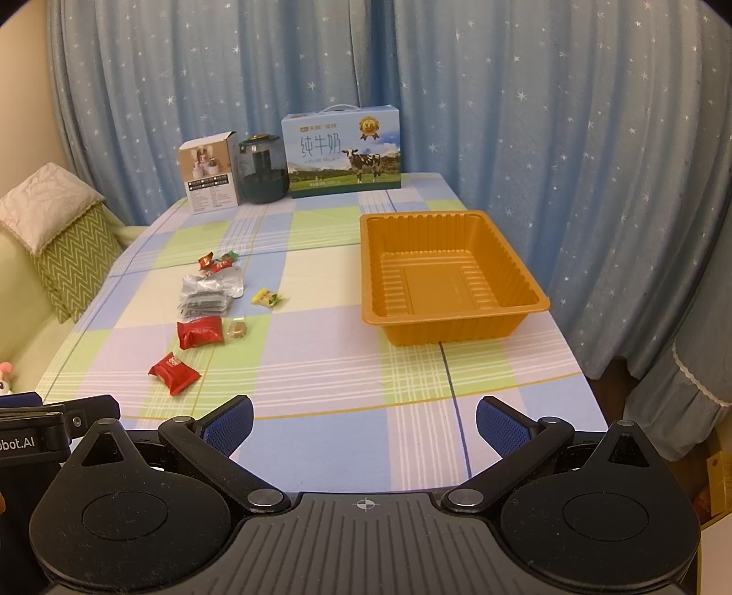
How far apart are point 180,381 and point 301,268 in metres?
0.272

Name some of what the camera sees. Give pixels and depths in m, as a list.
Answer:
- tray (444,279): 0.509 m

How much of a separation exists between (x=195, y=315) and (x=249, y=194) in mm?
424

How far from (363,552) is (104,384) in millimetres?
497

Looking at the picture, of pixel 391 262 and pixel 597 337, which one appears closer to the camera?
pixel 391 262

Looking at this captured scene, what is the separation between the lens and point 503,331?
39.7 centimetres

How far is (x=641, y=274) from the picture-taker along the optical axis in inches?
34.09

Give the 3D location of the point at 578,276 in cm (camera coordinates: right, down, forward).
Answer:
(78.9, -15.1, 108.4)

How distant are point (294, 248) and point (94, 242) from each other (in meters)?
1.097

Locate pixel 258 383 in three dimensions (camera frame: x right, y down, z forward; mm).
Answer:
(-122, 76, 379)

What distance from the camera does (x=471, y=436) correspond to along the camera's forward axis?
12.26 inches

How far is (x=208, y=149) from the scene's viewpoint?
2.284 feet

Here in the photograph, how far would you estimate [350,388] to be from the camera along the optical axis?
0.369 meters

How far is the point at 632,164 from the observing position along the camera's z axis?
0.734 m

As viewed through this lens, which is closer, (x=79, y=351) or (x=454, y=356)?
(x=454, y=356)

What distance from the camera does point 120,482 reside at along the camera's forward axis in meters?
0.051

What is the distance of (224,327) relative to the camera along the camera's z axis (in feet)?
1.497

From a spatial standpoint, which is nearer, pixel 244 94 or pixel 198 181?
pixel 198 181
